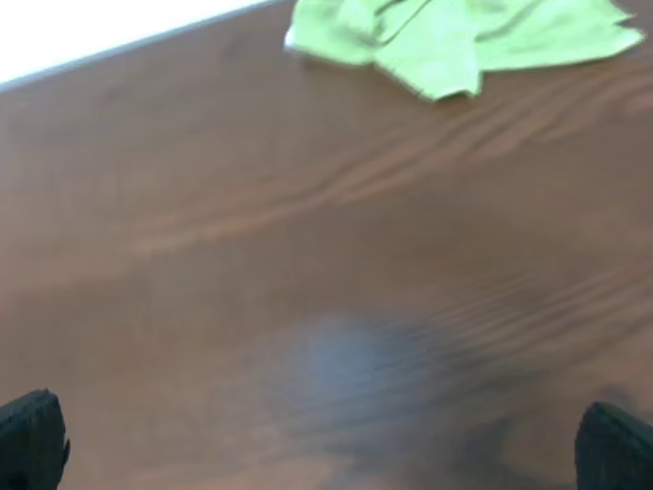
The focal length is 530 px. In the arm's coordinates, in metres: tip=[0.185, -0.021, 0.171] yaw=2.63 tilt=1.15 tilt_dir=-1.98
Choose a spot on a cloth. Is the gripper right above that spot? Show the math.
Cloth: pixel (461, 15)
Going straight down, the gripper lands: below the image
Error right in the image ≈ 0.089 m
Error up in the image ≈ 0.404 m
Image right, in the arm's axes = (cos(yaw), sin(yaw)) = (cos(2.63), sin(2.63)) = (-0.872, 0.490)
Image up, in the arm's axes = (-sin(yaw), cos(yaw)) = (-0.490, -0.872)
Move = error right * image right + error up * image up = 0.089 * (-0.872, 0.490) + 0.404 * (-0.490, -0.872) = (-0.276, -0.309) m
New position = tip + move = (0.185, -0.021) + (-0.276, -0.309) = (-0.091, -0.330) m
Length of the move = sqrt((-0.276)^2 + (-0.309)^2) = 0.414 m
Lined up (within 0.02 m)? 0.414 >= 0.02, so no
